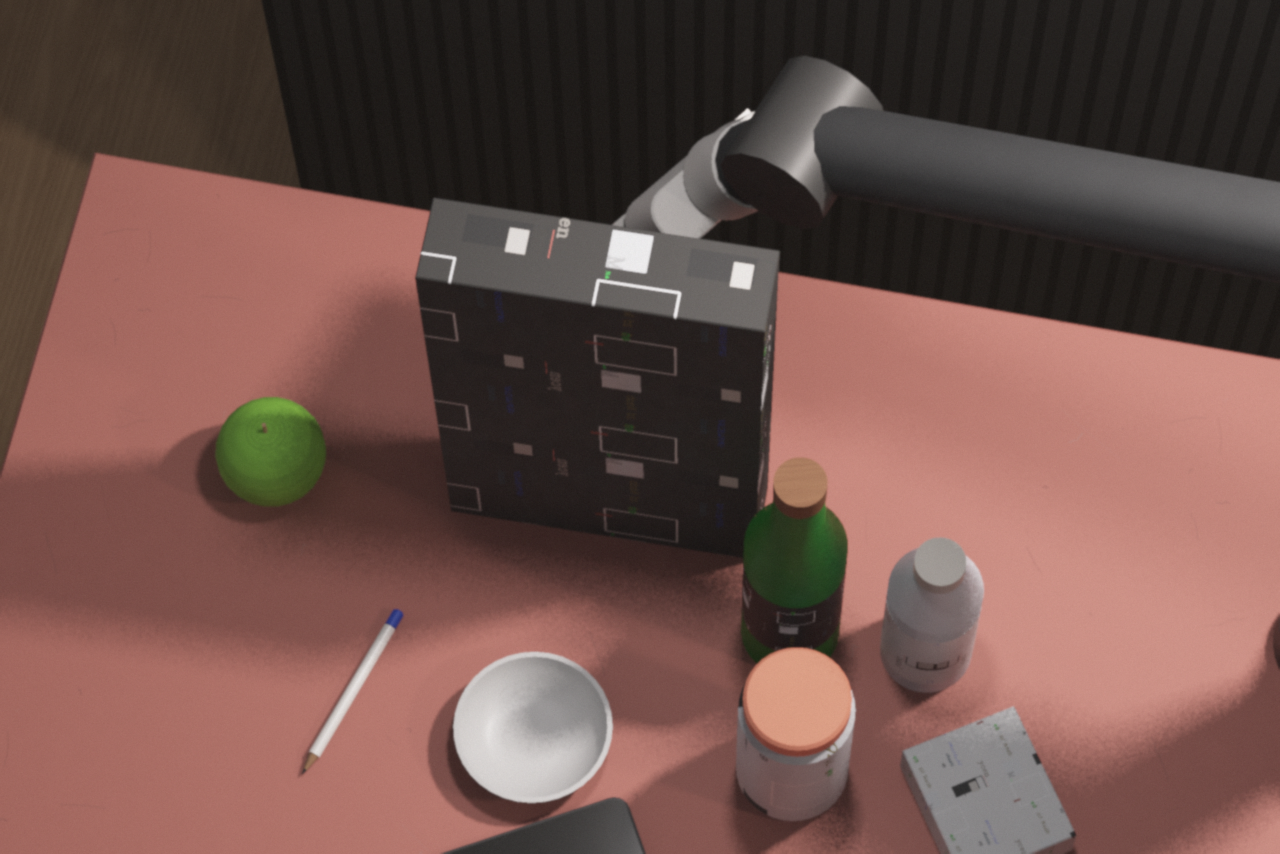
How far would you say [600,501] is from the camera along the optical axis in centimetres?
222.1

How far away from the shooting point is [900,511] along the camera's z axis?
89.60 inches

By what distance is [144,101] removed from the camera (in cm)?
341.5

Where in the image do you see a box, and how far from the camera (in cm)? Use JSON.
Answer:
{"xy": [600, 374], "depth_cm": 205.1}

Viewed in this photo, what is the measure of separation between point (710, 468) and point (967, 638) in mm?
183

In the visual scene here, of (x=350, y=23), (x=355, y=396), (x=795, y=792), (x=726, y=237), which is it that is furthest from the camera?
(x=726, y=237)

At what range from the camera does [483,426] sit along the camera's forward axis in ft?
7.047

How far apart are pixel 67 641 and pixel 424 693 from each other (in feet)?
0.727

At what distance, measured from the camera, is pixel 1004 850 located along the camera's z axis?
2.156 metres

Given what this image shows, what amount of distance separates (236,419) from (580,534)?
223 mm

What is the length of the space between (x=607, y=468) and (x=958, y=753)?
0.879 ft

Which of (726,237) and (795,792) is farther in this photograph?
(726,237)

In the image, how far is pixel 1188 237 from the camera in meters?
1.853

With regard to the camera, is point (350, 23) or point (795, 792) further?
point (350, 23)

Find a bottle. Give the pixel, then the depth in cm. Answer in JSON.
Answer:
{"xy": [794, 566], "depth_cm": 209.0}

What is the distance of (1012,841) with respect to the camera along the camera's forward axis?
2.158 meters

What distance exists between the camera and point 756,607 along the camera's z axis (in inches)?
84.81

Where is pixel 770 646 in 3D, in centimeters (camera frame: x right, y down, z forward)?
(7.8, 13.1, 219.4)

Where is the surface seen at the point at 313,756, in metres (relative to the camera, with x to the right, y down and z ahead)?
(-0.196, 0.198, 2.209)
